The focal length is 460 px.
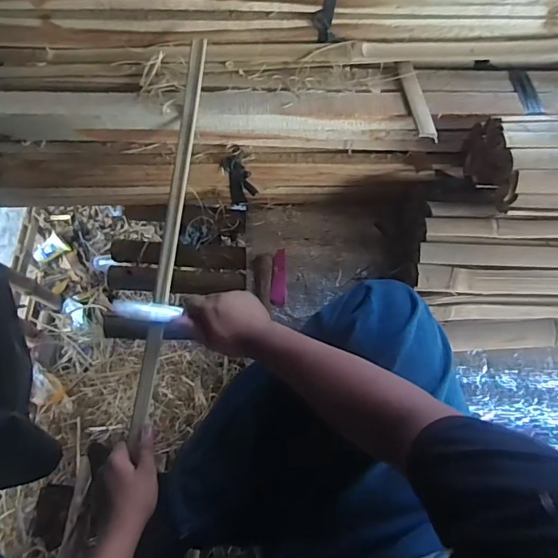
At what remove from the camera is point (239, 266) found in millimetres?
779

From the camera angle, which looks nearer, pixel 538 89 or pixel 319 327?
pixel 319 327

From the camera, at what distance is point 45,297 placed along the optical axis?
123.1 centimetres

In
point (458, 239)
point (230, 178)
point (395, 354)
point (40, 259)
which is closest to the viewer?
point (395, 354)

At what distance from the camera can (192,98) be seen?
0.652 metres

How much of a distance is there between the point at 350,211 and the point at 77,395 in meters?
0.748

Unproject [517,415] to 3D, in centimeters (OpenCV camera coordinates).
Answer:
(35.3, 20.1, 67.7)

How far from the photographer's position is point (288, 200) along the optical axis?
0.791 m

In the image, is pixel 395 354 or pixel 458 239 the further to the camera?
pixel 458 239

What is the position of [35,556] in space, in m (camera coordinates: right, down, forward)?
(-0.488, 0.558, 0.921)

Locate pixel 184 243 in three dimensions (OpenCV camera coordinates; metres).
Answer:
(-0.160, -0.061, 0.777)

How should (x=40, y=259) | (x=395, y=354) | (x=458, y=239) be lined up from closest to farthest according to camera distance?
(x=395, y=354) → (x=458, y=239) → (x=40, y=259)

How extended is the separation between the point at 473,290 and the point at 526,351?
0.149m

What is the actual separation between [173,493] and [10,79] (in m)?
0.627

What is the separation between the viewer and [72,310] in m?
1.251

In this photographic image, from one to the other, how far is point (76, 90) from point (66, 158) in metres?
0.101

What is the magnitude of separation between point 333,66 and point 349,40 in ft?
0.183

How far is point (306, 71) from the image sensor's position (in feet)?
2.300

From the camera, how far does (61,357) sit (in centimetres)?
110.9

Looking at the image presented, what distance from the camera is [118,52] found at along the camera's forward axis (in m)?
0.726

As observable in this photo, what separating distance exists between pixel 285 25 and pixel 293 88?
3.95 inches

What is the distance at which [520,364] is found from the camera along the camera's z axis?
707 millimetres

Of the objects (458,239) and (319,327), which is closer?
(319,327)
